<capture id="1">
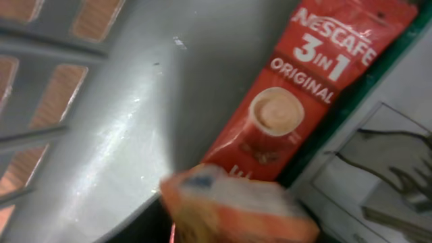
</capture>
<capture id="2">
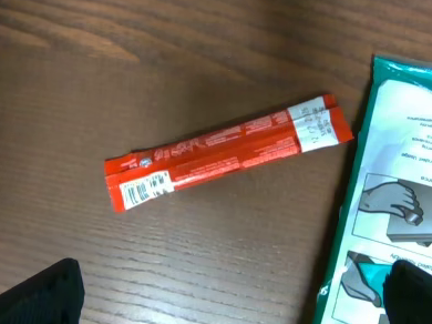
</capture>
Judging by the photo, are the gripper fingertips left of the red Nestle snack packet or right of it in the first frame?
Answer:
left
